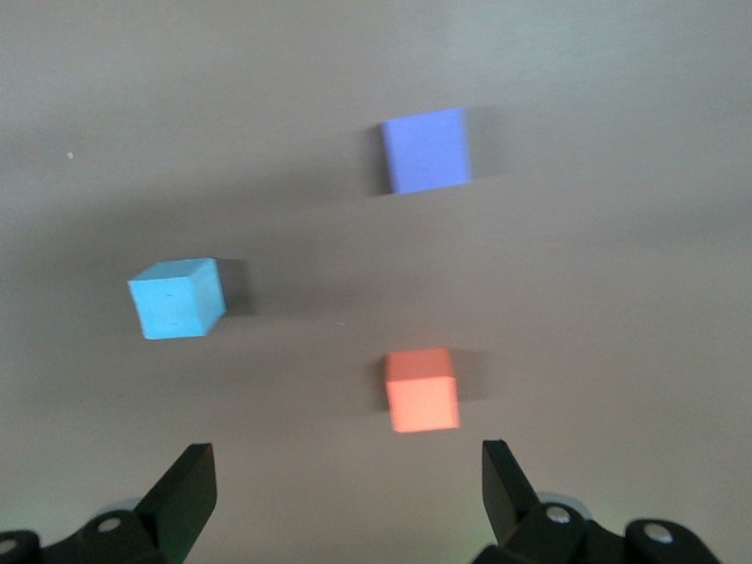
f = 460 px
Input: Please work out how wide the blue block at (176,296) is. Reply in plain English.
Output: It measures about 0.084m.
